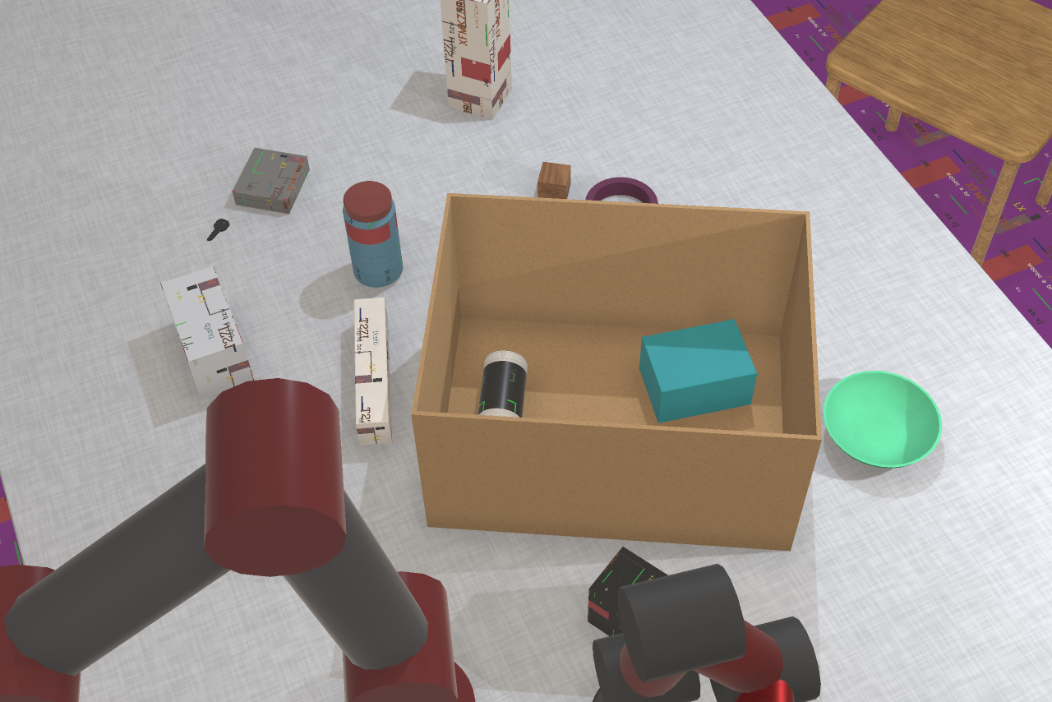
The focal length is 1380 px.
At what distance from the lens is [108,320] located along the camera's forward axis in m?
1.722

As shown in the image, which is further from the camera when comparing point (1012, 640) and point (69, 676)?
point (1012, 640)

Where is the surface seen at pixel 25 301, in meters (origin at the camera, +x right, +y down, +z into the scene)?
(-0.630, -0.063, 1.742)

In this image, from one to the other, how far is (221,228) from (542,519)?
61.8 cm

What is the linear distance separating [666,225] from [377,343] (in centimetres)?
36.9

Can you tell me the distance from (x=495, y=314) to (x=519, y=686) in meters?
0.480

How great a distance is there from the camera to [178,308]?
1.632 m

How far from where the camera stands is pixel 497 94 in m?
1.914

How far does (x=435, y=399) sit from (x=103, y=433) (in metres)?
0.414

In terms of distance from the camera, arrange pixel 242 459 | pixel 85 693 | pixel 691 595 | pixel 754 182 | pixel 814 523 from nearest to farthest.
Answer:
pixel 242 459 → pixel 691 595 → pixel 85 693 → pixel 814 523 → pixel 754 182

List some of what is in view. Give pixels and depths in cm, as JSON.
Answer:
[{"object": "cube", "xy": [554, 181], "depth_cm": 180.2}, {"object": "key", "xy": [219, 228], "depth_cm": 180.8}]

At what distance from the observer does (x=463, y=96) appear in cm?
191.4

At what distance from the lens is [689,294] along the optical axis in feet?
5.379

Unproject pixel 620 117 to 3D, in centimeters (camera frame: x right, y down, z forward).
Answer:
(13.1, -32.4, 192.6)

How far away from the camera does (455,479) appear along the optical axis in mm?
1452

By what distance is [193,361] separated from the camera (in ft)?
5.211

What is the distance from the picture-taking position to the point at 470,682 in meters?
1.425

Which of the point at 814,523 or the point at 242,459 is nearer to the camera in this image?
the point at 242,459
